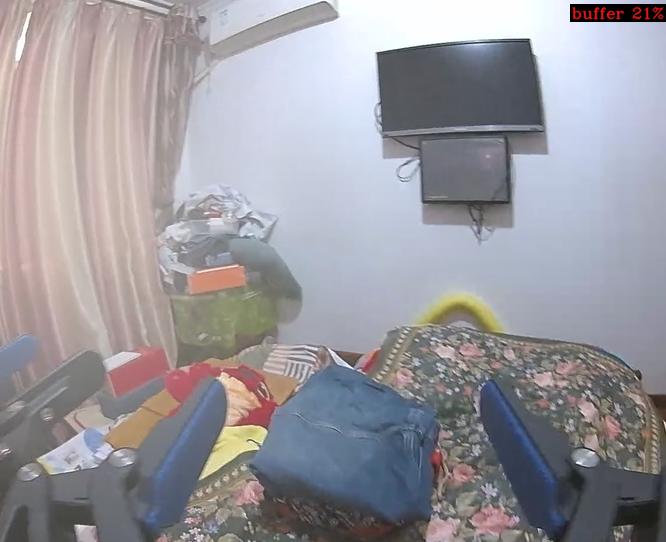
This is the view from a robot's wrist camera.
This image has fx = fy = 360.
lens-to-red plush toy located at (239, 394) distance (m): 0.75
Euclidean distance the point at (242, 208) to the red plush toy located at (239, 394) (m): 1.27
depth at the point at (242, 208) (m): 1.83
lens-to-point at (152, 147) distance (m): 1.83
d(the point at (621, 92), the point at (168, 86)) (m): 2.41
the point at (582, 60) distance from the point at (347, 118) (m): 1.18
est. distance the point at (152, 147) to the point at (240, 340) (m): 1.23
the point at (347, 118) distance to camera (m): 1.67
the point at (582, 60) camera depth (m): 1.10
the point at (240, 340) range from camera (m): 1.70
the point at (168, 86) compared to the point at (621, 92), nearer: point at (621, 92)
